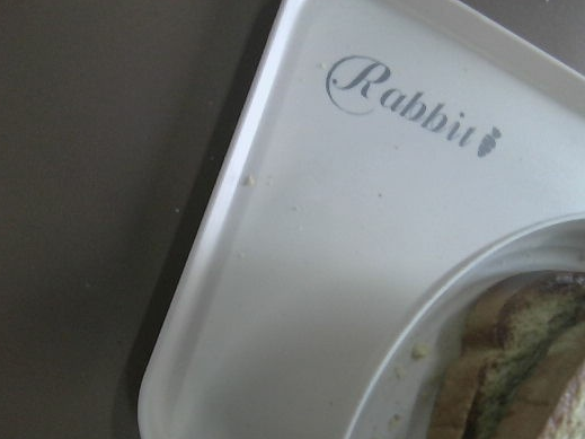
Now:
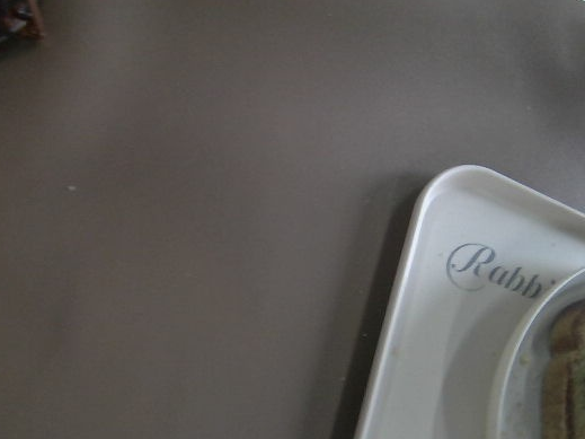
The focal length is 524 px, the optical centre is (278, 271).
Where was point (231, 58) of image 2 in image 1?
out of view
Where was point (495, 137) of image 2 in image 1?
out of view
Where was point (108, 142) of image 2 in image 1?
out of view
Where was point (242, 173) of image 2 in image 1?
out of view
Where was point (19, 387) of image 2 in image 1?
out of view
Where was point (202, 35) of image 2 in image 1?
out of view
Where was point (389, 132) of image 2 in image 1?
out of view
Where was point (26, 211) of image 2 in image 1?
out of view
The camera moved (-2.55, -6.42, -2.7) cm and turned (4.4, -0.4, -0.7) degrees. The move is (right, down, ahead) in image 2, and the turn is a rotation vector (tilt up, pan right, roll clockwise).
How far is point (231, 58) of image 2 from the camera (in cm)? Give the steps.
In image 1: out of view, so can't triangulate
Depth by eye ≈ 26.1 cm
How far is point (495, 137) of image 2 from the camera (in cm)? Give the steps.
In image 1: out of view, so can't triangulate
Depth by eye ≈ 30.1 cm
